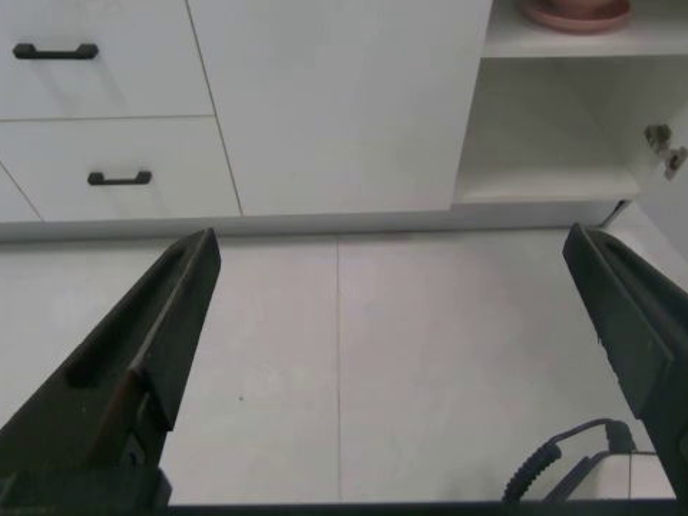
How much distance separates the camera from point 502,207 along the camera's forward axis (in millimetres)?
966

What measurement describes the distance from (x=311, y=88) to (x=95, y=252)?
1.974 feet

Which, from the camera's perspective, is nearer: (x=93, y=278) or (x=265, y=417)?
(x=265, y=417)

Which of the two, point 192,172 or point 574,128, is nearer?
point 192,172

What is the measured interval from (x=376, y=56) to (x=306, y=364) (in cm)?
50.5

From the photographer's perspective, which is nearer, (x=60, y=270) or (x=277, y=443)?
(x=277, y=443)

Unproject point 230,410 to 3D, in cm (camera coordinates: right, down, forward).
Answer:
(-18.3, 24.7, 76.8)

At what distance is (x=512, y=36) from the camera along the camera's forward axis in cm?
69.8

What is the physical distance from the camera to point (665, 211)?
2.758ft

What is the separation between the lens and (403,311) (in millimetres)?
884

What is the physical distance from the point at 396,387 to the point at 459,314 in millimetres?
193

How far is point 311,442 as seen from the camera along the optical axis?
0.731 metres

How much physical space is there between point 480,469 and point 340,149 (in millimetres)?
546

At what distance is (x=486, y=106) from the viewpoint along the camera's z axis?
1.091m

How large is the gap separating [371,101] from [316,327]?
40.5 cm

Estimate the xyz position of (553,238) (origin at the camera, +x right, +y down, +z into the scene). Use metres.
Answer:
(0.452, -0.042, 0.990)

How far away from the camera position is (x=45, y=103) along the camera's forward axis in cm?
71.5

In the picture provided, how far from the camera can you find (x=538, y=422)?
740 mm

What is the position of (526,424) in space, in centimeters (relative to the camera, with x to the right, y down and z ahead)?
(29.4, 26.7, 73.7)

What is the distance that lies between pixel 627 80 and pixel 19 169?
1.122 meters

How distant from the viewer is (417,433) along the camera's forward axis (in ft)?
2.408
